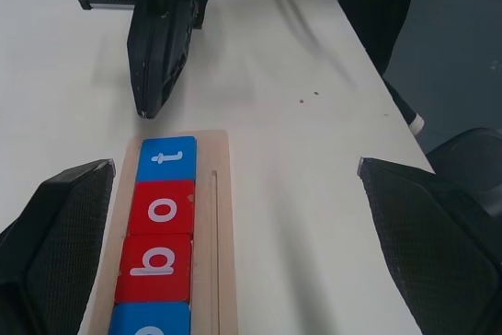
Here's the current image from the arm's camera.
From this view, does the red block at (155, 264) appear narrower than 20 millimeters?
No
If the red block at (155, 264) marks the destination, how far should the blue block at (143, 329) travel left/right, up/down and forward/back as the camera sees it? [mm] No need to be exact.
Right: 2 millimeters / up: 20 millimeters / forward: 18 millimeters
